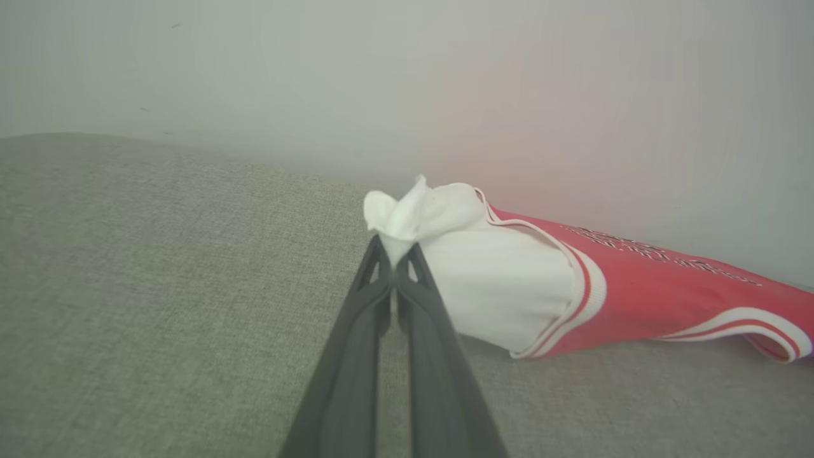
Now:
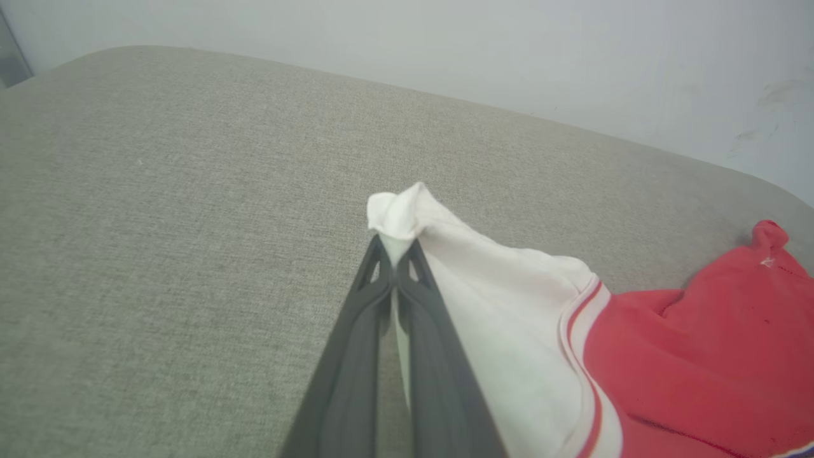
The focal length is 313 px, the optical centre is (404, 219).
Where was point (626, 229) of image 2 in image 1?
out of view
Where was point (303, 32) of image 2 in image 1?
[331, 113]
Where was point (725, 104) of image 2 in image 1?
out of view
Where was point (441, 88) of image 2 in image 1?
[508, 192]
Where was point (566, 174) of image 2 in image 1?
out of view
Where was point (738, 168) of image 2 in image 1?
out of view
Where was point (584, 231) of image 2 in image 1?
out of view
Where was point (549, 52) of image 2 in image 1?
[668, 162]
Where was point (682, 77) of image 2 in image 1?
out of view
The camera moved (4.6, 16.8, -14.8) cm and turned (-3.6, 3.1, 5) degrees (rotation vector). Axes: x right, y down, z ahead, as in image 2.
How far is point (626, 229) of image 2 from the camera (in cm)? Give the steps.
Match in image 1: out of view, so can't triangulate
Depth ≈ 25.7 cm
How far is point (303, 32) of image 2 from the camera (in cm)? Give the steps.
Match in image 1: (331, 113)
Lens distortion: small
Corrected for the turn = (331, 113) rotated by (3.6, -3.1, -5) degrees = (301, 97)
Parallax in y = 97 − 32 = 65 px
Pixels from centre = 97 − 219 = -122 px
Depth = (focal length × move down − pixels from centre × move ahead) / parallax = (313 × 16.8 − (-122) × (-14.8)) / 65 = (5258.4 − 1805.6) / 65 = 3452.8 / 65 = 53.1 cm
